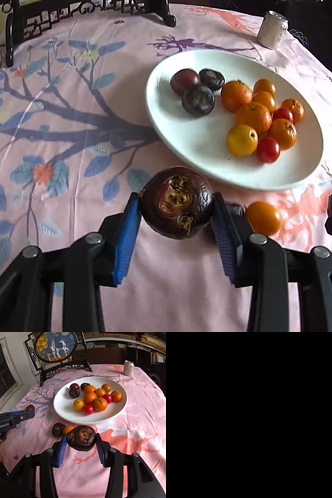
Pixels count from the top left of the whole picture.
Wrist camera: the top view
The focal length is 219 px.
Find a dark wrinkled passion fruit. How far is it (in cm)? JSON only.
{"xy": [177, 203], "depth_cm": 10.7}
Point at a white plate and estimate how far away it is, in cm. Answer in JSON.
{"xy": [197, 140], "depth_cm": 25.4}
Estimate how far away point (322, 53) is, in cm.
116.8
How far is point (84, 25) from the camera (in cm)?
42.2
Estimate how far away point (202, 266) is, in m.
0.176
